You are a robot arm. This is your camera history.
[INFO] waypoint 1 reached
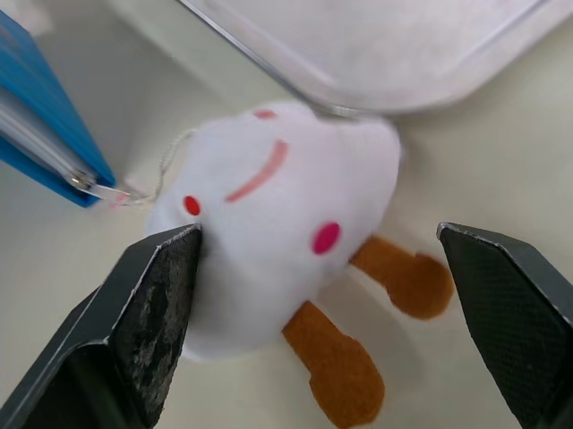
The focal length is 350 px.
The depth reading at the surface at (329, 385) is 3.8 in.
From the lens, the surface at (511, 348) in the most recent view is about 2.7 in away.
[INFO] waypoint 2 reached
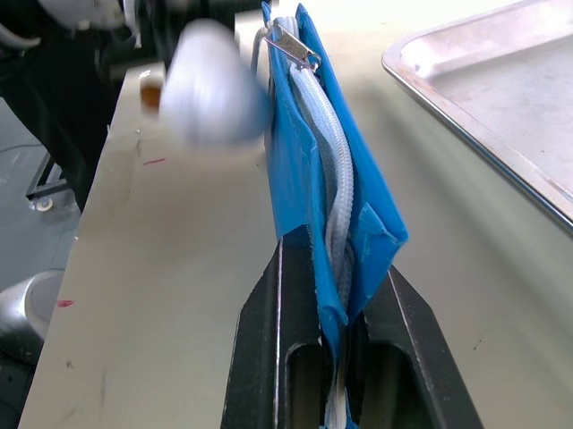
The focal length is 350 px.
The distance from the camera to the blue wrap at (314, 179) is 3.2 in.
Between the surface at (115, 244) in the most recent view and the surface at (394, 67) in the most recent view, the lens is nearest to the surface at (115, 244) in the most recent view.
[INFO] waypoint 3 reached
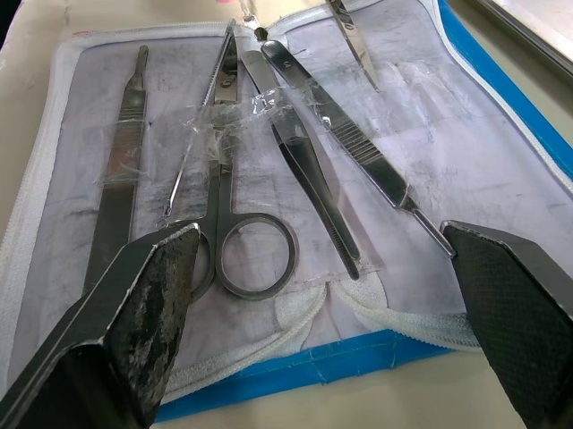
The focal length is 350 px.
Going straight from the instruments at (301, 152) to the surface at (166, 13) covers 4.9 in.
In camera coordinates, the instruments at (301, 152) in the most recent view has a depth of 4.5 in.
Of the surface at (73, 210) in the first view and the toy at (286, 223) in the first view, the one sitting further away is the surface at (73, 210) in the first view.
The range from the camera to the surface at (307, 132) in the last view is 4.8 in.
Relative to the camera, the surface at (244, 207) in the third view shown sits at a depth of 4.3 in.
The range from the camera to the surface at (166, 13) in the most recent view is 7.0 in.
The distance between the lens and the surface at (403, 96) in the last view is 5.1 in.
